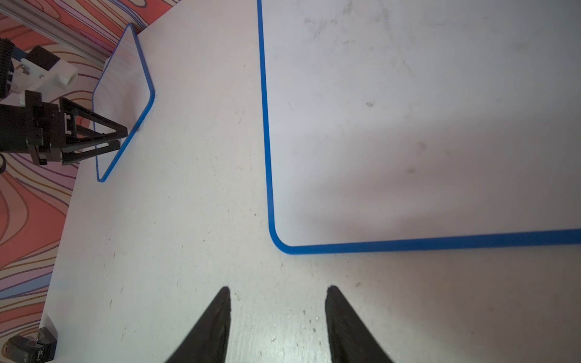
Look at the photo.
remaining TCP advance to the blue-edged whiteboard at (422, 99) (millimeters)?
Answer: That'd be 78 millimeters.
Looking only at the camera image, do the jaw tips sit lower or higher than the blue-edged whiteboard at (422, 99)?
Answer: In the camera image, the jaw tips appear lower than the blue-edged whiteboard at (422, 99).
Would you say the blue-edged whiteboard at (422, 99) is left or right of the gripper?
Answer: Right, judging by the image.
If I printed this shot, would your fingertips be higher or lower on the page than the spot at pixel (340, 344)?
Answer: In the shot, the fingertips appear higher than the spot at pixel (340, 344).
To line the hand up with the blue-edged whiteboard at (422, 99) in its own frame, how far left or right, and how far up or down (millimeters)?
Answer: Move the gripper 90 millimeters right and 74 millimeters up.
